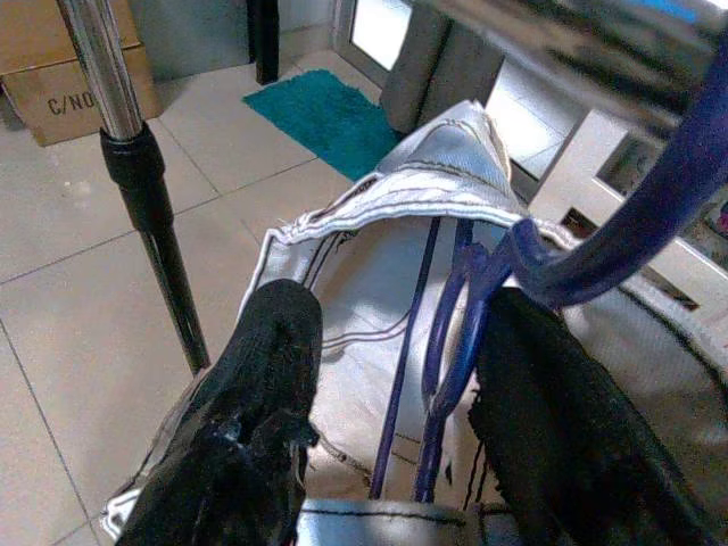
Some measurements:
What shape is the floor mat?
The floor mat looks rectangular.
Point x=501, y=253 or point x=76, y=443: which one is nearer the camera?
point x=501, y=253
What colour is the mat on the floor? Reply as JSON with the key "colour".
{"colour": "teal"}
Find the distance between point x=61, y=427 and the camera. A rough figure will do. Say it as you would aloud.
eighty centimetres
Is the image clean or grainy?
Grainy, with visible noise
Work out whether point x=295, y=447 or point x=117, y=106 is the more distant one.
point x=117, y=106
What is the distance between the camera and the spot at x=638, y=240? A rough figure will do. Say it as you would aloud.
six centimetres
